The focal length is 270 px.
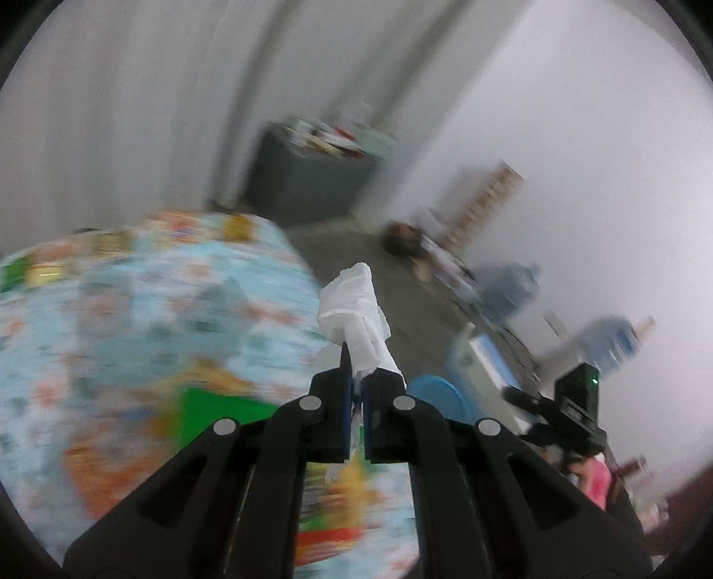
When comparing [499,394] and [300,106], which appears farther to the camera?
[300,106]

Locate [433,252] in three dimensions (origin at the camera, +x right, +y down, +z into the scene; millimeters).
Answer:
(448, -184, 1561)

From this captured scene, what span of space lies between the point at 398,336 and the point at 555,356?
1269 mm

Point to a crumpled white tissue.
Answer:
[357, 307]

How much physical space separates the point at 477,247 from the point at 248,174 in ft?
4.726

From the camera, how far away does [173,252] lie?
0.298 metres

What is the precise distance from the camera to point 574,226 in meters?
1.235

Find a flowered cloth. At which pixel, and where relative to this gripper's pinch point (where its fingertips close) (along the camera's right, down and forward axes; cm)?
(134,334), offset (-24.1, 2.0, 8.8)

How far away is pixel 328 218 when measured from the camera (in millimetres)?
1409

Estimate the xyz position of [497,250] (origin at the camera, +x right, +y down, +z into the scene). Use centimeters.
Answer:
(90.9, -21.8, 160.6)

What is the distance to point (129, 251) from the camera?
0.269 meters

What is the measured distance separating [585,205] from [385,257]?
4.232 feet

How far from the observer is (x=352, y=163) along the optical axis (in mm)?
1154

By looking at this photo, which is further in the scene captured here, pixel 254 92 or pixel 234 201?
pixel 234 201

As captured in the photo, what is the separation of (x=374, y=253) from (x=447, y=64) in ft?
3.682

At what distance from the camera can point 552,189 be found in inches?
50.09

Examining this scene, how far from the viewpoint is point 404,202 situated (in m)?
1.551

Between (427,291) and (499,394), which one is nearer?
(499,394)

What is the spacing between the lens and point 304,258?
1.179 meters

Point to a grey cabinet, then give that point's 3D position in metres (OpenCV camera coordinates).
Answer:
(312, 178), at (-0.187, -0.439, 1.074)
